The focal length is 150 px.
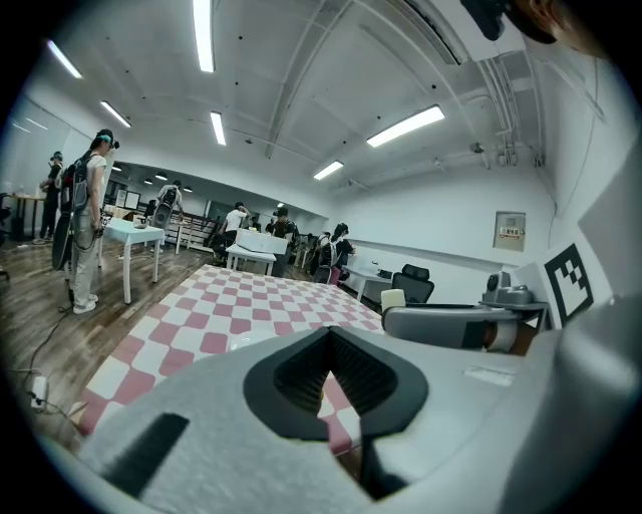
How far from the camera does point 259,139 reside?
105.67 inches

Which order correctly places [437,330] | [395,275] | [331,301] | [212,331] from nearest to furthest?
1. [437,330]
2. [212,331]
3. [331,301]
4. [395,275]

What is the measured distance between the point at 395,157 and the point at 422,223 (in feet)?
5.03

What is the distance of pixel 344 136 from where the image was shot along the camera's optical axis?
2740mm

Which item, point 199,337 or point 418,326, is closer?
point 418,326

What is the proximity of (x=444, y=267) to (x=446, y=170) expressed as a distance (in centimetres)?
185.6

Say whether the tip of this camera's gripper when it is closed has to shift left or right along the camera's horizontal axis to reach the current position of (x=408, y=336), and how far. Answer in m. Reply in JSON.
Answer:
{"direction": "right", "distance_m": 0.063}

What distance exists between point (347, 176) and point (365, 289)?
2.96 m

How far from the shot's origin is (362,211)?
411.2cm

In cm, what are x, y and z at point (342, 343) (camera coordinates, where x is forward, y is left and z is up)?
(8.9, -1.2, -5.7)

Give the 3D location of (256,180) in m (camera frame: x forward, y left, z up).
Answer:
(4.157, 2.100, 2.314)

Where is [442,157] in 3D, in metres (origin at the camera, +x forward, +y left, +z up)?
(1.973, -2.064, 1.720)

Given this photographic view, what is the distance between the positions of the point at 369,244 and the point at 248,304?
3.53 metres

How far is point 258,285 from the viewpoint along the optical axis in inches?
31.57

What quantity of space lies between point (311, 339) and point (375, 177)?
409.8 cm

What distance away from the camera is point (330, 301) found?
866 mm

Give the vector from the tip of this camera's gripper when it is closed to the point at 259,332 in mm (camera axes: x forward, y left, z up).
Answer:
(292, 202, -177)

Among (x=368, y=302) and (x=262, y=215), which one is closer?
(x=368, y=302)

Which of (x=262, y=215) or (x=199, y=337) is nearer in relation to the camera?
(x=199, y=337)

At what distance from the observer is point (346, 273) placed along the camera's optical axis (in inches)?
152.78

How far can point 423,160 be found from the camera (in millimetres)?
2288

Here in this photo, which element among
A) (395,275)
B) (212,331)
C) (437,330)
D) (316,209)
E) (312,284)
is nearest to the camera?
(437,330)

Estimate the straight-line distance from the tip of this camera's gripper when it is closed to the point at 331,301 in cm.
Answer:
79.0

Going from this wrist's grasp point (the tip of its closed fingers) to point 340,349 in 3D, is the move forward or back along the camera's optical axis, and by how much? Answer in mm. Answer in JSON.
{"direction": "back", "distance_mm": 19}

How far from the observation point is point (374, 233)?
11.793 ft

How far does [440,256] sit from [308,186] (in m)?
4.37

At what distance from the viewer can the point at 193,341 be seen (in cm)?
27.5
